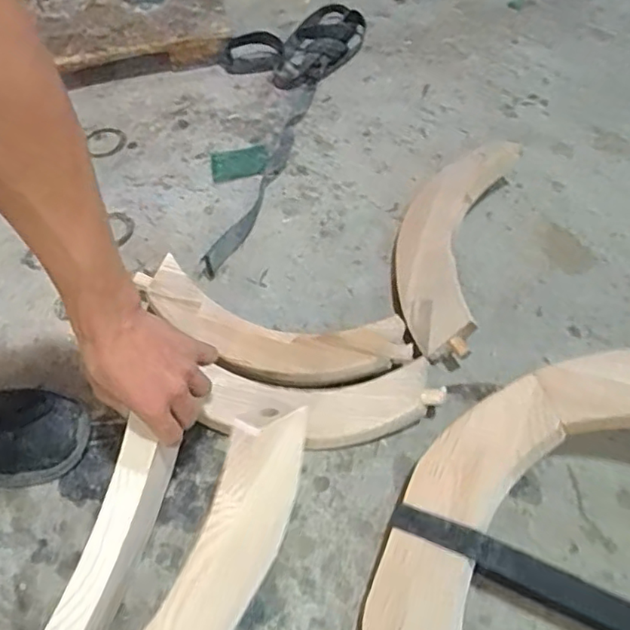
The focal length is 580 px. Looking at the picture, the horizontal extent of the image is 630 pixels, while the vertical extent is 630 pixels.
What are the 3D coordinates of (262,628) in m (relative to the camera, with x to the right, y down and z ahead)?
(-0.046, 0.277, 0.509)

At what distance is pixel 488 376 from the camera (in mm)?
630

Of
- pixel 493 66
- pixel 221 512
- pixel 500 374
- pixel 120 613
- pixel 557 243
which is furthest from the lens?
pixel 493 66

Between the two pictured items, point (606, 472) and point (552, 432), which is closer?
point (552, 432)

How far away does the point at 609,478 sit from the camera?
0.56 meters

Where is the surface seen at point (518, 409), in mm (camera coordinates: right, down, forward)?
(184, 86, 521)

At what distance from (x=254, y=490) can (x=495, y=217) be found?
1.590ft

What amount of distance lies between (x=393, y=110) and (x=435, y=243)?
0.34 meters

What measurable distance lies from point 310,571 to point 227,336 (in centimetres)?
25.8

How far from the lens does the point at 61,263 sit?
0.38m

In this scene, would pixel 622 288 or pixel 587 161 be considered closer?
pixel 622 288

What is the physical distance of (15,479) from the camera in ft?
1.93

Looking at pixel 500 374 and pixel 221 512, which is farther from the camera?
pixel 500 374

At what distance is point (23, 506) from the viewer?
57.8 centimetres

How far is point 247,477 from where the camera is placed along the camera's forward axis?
467 mm

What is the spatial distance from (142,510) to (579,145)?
738 millimetres

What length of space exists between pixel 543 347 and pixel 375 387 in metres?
0.20

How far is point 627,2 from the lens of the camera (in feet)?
3.25

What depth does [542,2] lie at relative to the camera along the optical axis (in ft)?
3.35

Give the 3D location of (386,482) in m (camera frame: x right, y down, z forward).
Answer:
(0.071, 0.166, 0.571)

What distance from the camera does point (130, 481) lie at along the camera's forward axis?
0.49m

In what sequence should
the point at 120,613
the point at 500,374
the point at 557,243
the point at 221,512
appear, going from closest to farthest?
the point at 221,512 < the point at 120,613 < the point at 500,374 < the point at 557,243

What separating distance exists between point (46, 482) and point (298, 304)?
33.3cm
